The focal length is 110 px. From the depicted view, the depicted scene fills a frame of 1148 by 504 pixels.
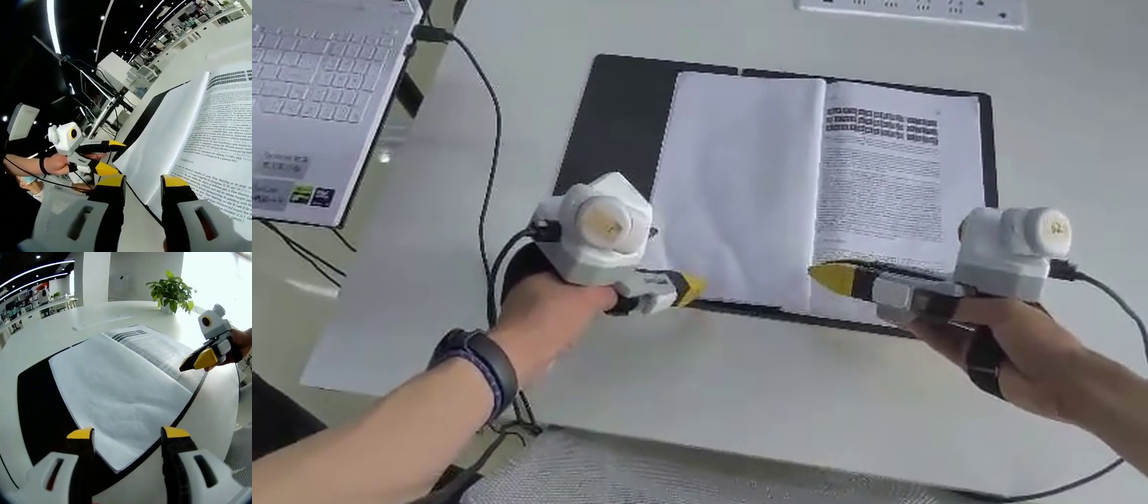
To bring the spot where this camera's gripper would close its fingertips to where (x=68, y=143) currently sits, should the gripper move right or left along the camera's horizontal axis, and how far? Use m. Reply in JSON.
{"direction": "left", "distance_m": 0.158}

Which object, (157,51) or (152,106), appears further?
(157,51)

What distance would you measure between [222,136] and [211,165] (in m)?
0.038

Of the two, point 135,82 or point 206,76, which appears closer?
point 206,76

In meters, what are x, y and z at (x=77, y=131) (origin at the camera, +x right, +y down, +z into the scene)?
(-0.127, 0.015, 0.268)

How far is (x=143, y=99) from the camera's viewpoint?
0.601 meters

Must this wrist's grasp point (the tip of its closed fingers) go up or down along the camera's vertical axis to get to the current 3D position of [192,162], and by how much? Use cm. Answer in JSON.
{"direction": "up", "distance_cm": 1.9}

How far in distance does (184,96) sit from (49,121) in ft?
15.652

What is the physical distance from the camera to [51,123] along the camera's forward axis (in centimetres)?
392.8

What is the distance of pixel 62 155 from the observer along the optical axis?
0.816 feet

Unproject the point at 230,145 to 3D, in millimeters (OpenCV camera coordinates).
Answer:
(108, 21, 76)

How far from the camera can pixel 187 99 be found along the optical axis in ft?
0.689

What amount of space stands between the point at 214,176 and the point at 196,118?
10.2 centimetres

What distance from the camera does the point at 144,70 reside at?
9.747ft

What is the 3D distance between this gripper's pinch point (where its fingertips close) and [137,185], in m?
0.070

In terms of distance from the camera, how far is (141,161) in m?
0.223

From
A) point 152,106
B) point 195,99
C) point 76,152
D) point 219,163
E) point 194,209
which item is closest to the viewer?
point 194,209

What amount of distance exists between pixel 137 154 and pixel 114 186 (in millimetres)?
179

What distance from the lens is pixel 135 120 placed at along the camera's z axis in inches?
18.43

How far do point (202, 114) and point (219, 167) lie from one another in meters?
0.093

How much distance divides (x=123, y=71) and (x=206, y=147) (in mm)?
4710

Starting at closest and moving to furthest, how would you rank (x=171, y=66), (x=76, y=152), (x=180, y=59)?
1. (x=76, y=152)
2. (x=180, y=59)
3. (x=171, y=66)

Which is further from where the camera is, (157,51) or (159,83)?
(157,51)

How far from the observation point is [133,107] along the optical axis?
0.775 meters

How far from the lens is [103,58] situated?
4360 mm

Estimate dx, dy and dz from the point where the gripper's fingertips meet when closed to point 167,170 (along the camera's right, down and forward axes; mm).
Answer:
(38, 0, 19)

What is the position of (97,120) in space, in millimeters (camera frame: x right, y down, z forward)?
(-140, -27, 539)
